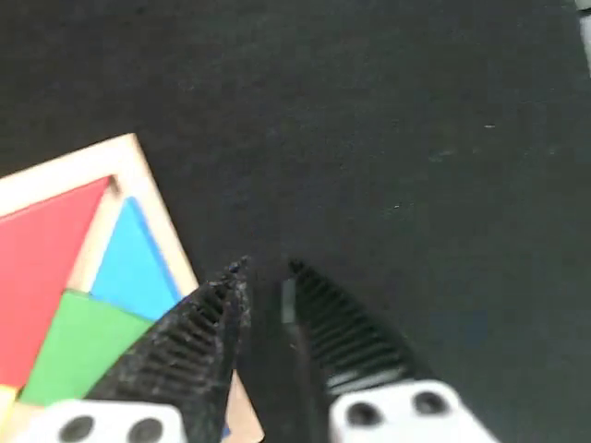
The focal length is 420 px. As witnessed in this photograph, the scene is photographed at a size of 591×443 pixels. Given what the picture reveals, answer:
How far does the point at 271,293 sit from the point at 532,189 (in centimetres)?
15.6

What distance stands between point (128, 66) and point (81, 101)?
2.0cm

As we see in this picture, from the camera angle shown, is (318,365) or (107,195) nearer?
(318,365)

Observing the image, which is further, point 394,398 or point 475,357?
point 475,357

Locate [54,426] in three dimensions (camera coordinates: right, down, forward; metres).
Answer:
(-0.040, 0.036, 0.072)

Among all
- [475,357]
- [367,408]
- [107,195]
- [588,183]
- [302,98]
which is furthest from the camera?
[588,183]

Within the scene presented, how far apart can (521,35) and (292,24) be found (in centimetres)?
13.0

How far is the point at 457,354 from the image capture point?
211mm

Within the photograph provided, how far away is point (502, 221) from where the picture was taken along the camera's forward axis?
219 mm

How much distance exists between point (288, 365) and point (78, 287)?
87 mm

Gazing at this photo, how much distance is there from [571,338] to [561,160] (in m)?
0.105

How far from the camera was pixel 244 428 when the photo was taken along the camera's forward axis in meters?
0.165

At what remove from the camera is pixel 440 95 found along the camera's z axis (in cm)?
19.9

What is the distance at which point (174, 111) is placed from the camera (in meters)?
0.152

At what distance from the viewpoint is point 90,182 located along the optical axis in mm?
141

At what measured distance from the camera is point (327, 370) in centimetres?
9.0

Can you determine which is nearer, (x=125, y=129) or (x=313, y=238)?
(x=125, y=129)

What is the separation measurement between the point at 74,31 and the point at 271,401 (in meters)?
0.155

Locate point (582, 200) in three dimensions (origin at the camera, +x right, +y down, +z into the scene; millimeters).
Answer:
(169, -8, 243)

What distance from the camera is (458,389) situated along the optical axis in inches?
8.40

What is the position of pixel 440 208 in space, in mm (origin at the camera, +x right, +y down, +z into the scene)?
(72, -3, 202)

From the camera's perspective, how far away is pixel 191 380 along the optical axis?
87 mm

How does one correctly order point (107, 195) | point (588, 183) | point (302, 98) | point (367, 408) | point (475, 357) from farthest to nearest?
point (588, 183) → point (475, 357) → point (302, 98) → point (107, 195) → point (367, 408)
